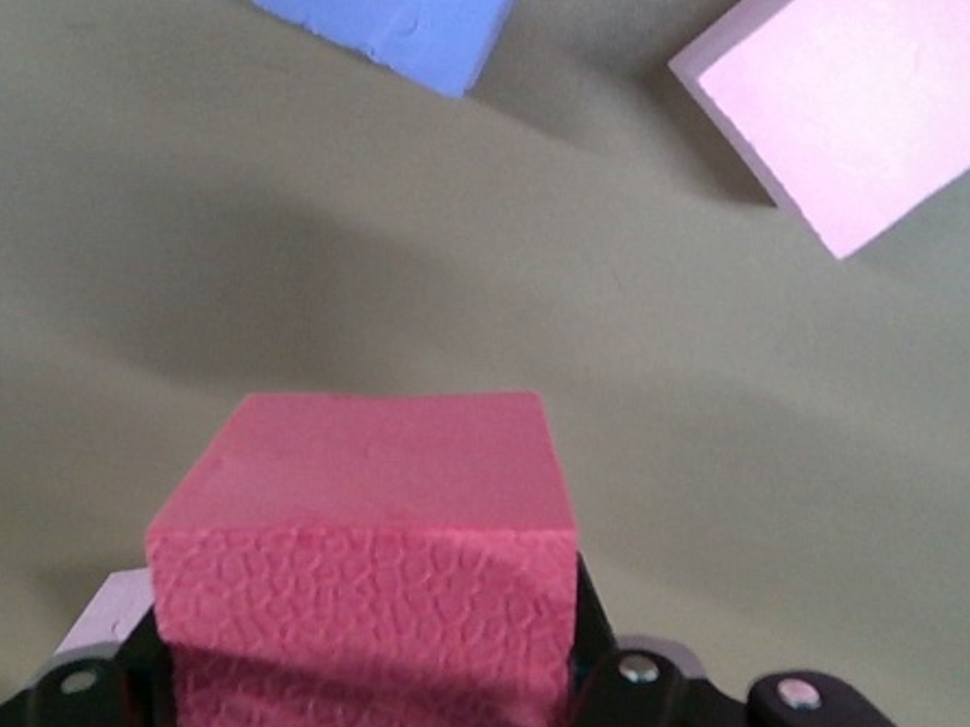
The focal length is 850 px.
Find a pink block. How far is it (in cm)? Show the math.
Pixel: (363, 557)
Edge pixels: (158, 594), (573, 594)
Size in the image = 573 − 158 = 415 px
Physical size ≈ 5.7 cm
Depth = focal length × physical size ÷ size in the image = 850 × 5.7 ÷ 415 = 11.7 cm
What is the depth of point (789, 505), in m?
0.295
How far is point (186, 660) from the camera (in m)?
0.118
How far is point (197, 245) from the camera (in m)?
0.293
